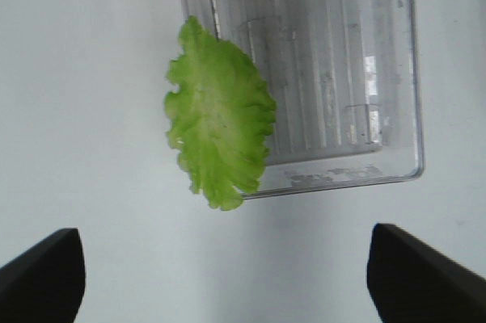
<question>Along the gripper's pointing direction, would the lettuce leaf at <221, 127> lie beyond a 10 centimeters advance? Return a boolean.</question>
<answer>true</answer>
